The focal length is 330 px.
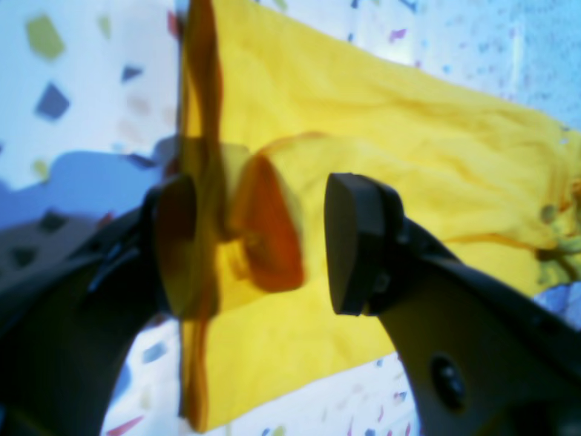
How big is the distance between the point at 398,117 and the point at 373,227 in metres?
0.153

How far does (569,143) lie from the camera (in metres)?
0.440

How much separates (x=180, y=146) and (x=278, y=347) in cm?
11.2

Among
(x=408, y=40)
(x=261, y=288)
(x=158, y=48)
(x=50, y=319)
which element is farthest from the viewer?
(x=408, y=40)

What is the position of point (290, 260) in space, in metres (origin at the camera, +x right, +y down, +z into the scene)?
(0.000, 0.022, 0.169)

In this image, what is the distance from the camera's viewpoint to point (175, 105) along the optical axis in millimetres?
133

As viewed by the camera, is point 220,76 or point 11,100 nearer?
point 11,100

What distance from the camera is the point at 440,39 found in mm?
258

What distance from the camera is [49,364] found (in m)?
0.056

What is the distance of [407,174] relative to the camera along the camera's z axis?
21.5 cm

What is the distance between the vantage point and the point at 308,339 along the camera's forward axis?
0.602 ft

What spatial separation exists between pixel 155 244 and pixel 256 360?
10.5cm

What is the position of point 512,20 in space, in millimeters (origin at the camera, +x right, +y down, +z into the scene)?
(221, -197, 341)

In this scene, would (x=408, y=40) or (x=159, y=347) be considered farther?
(x=408, y=40)

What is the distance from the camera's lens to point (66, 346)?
61mm

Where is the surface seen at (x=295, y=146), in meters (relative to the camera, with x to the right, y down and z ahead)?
(0.002, -0.034, 0.160)

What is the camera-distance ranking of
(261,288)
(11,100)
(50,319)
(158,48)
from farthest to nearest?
1. (261,288)
2. (158,48)
3. (11,100)
4. (50,319)

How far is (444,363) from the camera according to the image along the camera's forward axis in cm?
7.3

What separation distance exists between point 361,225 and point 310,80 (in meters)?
0.115

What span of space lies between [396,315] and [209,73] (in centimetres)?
11.8

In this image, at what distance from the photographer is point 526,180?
36.2cm

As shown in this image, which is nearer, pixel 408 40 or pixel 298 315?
pixel 298 315

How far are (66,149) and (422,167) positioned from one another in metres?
0.203
